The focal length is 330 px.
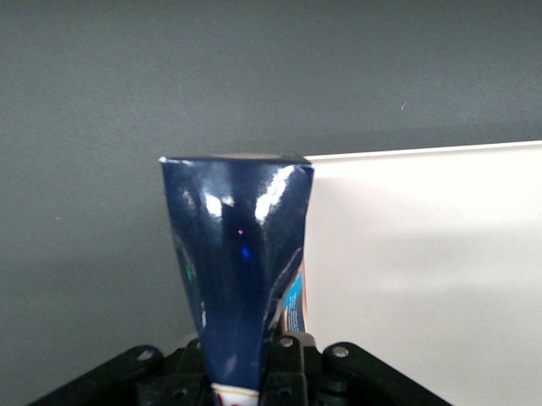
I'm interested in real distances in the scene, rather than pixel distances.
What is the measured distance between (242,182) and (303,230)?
0.024 m

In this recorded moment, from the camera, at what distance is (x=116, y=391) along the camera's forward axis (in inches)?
3.79

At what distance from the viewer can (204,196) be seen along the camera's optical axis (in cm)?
8.7

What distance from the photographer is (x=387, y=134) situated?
25.2 cm

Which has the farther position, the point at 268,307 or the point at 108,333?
the point at 108,333

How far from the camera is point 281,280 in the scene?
0.312ft

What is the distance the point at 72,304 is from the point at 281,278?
26.4 cm

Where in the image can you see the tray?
[423,271]

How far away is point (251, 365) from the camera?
0.308ft

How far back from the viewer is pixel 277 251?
92 mm

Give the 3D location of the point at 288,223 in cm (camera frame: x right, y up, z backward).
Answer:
(0.4, -0.5, -9.2)

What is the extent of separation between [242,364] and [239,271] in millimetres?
27

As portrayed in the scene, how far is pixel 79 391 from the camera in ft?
0.303

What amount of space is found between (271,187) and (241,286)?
2.8 centimetres

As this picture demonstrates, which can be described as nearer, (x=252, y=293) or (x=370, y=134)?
(x=252, y=293)

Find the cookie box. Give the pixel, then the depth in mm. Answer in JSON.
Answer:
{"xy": [241, 271], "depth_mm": 90}

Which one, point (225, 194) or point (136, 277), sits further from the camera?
point (136, 277)

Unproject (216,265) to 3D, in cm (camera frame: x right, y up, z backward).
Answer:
(-1.5, -1.6, -8.9)

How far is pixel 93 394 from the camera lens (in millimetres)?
91
